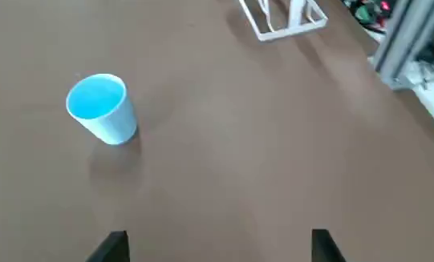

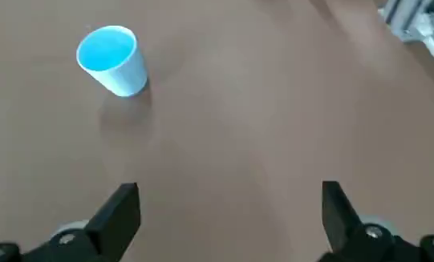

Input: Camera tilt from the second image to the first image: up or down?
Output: Up
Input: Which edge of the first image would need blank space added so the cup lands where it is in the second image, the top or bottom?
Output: Bottom
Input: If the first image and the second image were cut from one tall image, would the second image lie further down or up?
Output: Down
